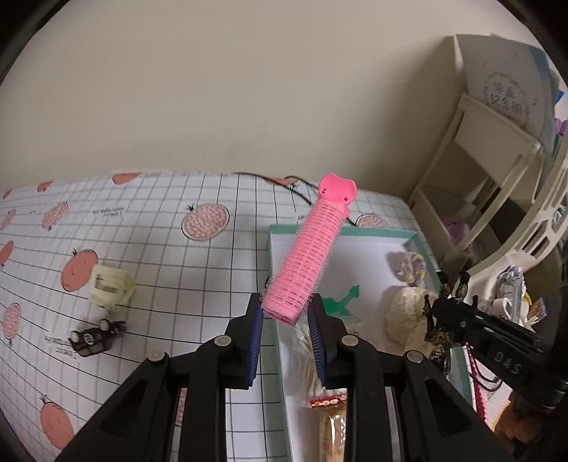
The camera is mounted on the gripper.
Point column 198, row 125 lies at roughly 14 inches from the camera.
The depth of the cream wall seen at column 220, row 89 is 12 inches.
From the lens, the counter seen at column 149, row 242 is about 10 inches away.
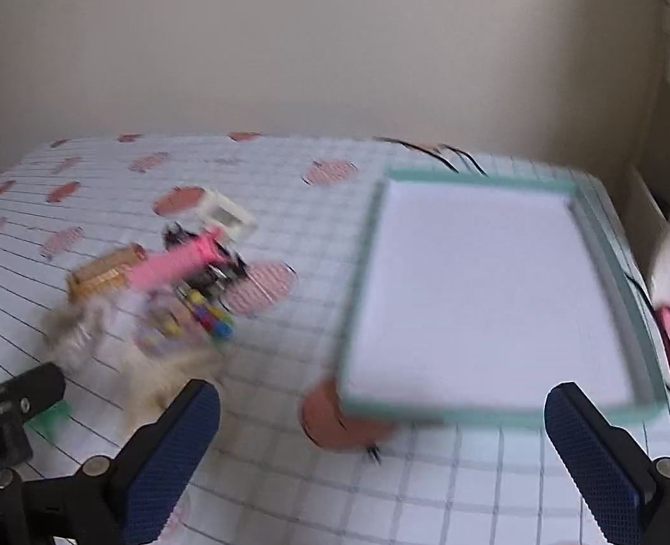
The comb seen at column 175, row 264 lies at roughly 13 inches from the camera.
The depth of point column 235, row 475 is 9 inches.
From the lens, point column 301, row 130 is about 26 inches away.
